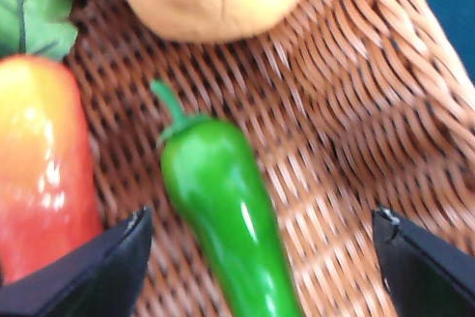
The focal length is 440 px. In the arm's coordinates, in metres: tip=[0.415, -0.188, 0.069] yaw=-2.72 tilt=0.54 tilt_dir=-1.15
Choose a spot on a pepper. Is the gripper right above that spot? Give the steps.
Pepper: pixel (229, 239)
Spot straight below the gripper: (263, 220)
Offset right in the image ≈ -0.011 m
Offset up in the image ≈ -0.006 m
Image right, in the arm's axes = (cos(yaw), sin(yaw)) = (cos(-2.72), sin(-2.72)) = (-0.912, -0.409)
Image up, in the arm's axes = (-sin(yaw), cos(yaw)) = (0.409, -0.912)
Move = offset right × image right + offset up × image up = -0.011 × (-0.912, -0.409) + (-0.006) × (0.409, -0.912) = (0.008, 0.010) m
Target = tip + move = (0.415, -0.188) + (0.008, 0.010) = (0.423, -0.178) m
Length of the move = √(0.008² + 0.010²) = 0.013 m
Lined up (within 0.02 m)? 0.013 < 0.02, so yes
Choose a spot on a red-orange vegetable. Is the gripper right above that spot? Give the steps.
Red-orange vegetable: pixel (26, 162)
Spot straight below the gripper: (263, 220)
Offset right in the image ≈ -0.075 m
Offset up in the image ≈ 0.018 m
Image right, in the arm's axes = (cos(yaw), sin(yaw)) = (cos(-2.72), sin(-2.72)) = (-0.912, -0.409)
Image up, in the arm's axes = (-sin(yaw), cos(yaw)) = (0.409, -0.912)
Move = offset right × image right + offset up × image up = -0.075 × (-0.912, -0.409) + 0.018 × (0.409, -0.912) = (0.076, 0.014) m
Target = tip + move = (0.415, -0.188) + (0.076, 0.014) = (0.491, -0.174) m
Length of the move = √(0.076² + 0.014²) = 0.077 m
Lined up (within 0.02 m)? 0.077 ≥ 0.02, so no
